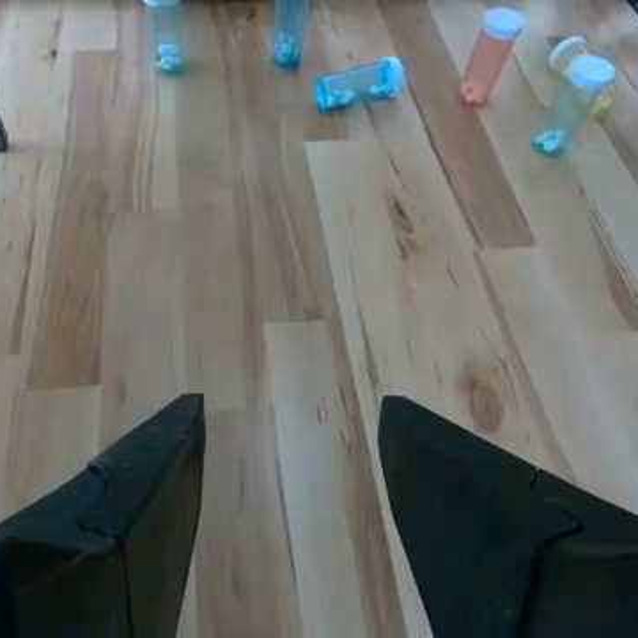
Prompt: Taking max over x of the image's centre point and the white cap at (591, 73), which would be picked, the object or the centre?
Response: The object.

Prompt: Someone named the side of the white cap at (591, 73) that the blue bottle at (291, 29) is on and got it right. Which side did they name, left or right?
Response: Left.

Prompt: If this photo is mirrored horizontally, which side of the pink bottle at (500, 43) will the blue bottle at (291, 29) be on, left or right?
Response: Right.

